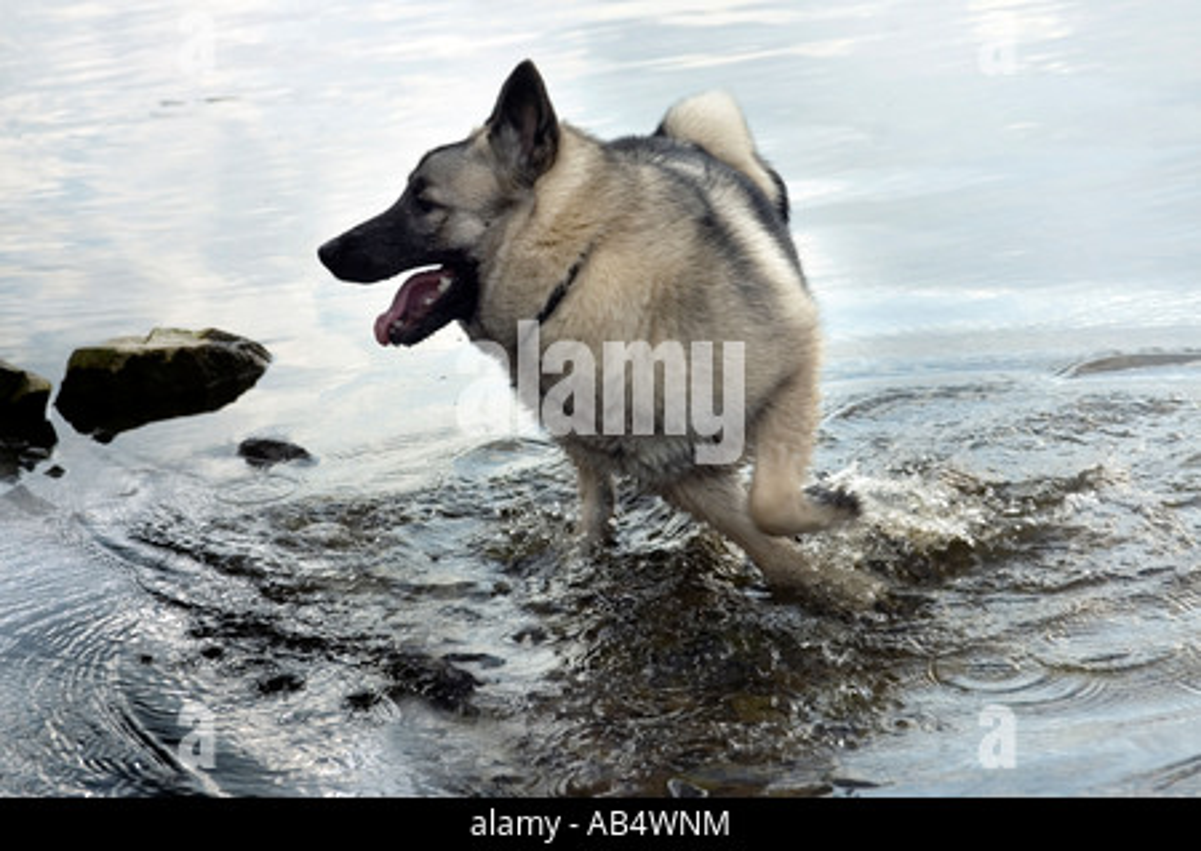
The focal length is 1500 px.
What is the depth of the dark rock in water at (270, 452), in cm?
566.4
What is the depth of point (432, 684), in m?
3.836
